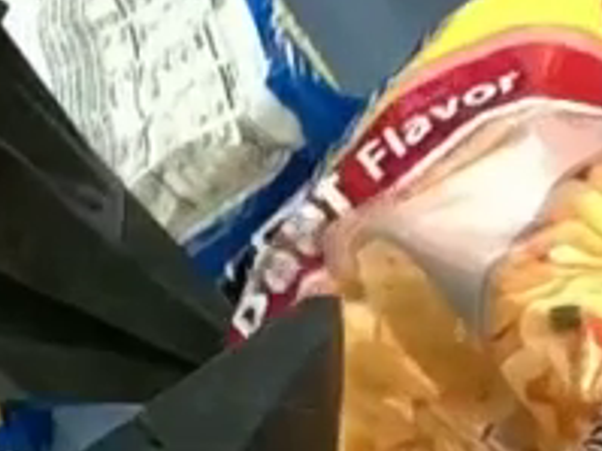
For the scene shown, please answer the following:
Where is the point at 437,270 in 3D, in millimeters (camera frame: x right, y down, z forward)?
(15, 5, 107)

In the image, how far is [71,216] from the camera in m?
0.146

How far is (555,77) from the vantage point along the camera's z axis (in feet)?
0.382

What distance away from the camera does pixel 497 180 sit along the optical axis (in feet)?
0.362

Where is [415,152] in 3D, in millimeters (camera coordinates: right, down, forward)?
(14, -9, 120)

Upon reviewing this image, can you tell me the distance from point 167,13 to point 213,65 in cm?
2.6

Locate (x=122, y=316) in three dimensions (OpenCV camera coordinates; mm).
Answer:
(-26, 13, 155)

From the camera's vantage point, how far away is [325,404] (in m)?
0.094

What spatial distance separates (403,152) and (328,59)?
10.6 centimetres

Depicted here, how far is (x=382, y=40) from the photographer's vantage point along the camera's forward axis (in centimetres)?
21.3

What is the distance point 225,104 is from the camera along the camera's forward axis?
0.204 metres

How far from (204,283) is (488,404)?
77 millimetres

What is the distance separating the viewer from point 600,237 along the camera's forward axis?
100 millimetres

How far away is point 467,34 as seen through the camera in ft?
0.426

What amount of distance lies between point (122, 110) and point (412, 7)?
68 millimetres

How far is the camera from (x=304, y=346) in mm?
91
